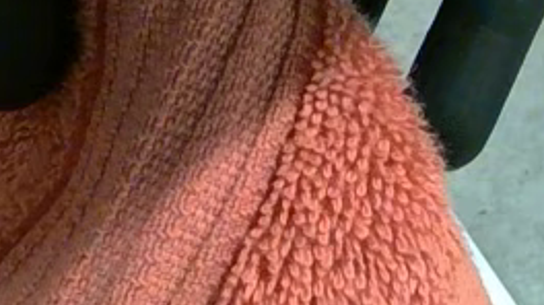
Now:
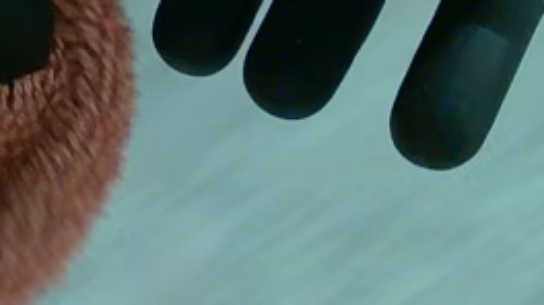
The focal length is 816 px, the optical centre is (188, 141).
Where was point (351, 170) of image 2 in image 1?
out of view
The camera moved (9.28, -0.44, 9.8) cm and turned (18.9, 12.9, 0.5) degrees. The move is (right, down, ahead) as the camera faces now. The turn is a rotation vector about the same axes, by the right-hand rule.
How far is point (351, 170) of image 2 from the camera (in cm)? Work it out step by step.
Same point in image 1: out of view, so can't triangulate
Depth by eye ≈ 49.9 cm
